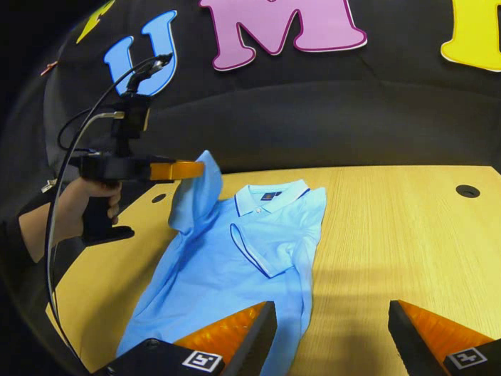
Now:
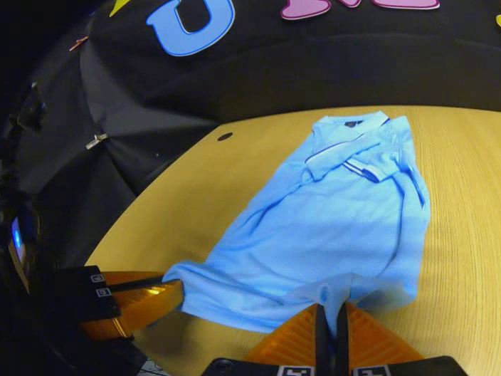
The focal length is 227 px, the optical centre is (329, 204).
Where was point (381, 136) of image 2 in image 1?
[291, 215]
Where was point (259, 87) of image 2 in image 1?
[189, 146]
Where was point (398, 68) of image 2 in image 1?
[322, 126]
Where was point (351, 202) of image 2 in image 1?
[239, 299]
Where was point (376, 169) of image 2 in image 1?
[268, 264]
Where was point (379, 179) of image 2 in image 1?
[270, 276]
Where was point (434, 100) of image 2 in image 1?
[365, 159]
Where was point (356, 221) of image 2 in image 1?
hidden
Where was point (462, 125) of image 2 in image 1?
[391, 190]
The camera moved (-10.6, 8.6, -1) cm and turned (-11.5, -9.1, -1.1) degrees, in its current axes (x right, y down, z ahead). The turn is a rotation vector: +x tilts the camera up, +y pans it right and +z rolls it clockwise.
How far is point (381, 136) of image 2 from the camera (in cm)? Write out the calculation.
Match in image 1: (291, 215)
Lens distortion: too large to triangulate
Depth by eye ≈ 42.6 cm
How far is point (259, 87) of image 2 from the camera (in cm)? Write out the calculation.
Match in image 1: (189, 146)
Lens distortion: too large to triangulate
Depth by eye ≈ 57.9 cm
